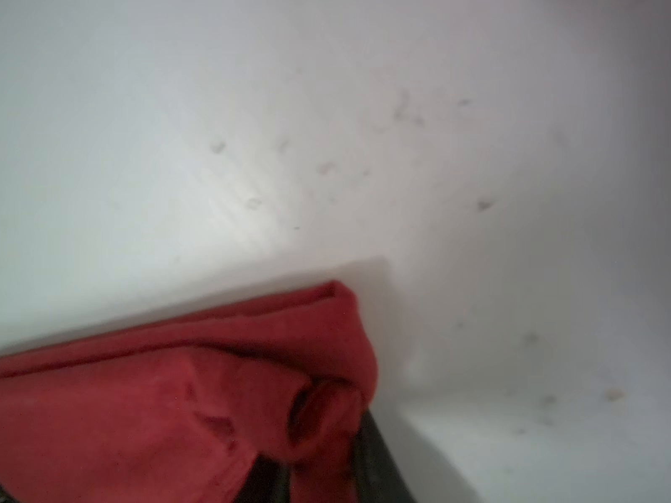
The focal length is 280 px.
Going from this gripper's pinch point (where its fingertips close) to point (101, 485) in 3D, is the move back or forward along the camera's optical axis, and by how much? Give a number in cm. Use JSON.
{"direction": "forward", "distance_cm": 2.4}

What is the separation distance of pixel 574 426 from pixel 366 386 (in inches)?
2.14

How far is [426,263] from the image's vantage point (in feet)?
0.209

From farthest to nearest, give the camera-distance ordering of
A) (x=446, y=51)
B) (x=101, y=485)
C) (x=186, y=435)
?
1. (x=101, y=485)
2. (x=186, y=435)
3. (x=446, y=51)

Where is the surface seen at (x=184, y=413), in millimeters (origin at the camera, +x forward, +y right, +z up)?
(84, -46, -46)

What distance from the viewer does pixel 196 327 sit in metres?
0.075

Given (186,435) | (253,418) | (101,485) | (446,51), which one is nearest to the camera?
(446,51)

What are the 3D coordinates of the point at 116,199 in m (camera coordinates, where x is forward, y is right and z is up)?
(0.071, -0.057, 0.013)

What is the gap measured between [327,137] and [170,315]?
6.7 cm

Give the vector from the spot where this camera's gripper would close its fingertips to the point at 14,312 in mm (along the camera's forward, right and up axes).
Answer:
(6, -118, 28)

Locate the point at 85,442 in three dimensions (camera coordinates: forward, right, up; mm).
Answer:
(105, -96, -69)

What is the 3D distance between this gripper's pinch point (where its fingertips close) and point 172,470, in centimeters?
6.2

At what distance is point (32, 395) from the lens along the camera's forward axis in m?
0.095

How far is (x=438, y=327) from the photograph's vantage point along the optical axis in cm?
7.0

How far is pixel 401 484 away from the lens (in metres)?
0.061

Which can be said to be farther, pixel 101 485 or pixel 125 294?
pixel 101 485

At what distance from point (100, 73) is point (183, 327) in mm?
59

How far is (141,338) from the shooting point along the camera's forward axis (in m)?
0.082

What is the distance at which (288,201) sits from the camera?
6.2 cm

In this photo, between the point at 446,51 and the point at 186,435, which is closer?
the point at 446,51

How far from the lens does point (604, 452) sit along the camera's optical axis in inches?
3.03

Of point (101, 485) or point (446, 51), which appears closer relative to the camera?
point (446, 51)

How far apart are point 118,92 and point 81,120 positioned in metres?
0.014

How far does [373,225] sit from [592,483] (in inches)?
3.74

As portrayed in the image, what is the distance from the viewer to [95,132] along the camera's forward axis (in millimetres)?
64

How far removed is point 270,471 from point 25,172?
3.81 inches

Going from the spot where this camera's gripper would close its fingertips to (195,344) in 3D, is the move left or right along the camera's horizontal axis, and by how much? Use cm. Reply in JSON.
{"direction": "left", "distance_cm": 3.5}
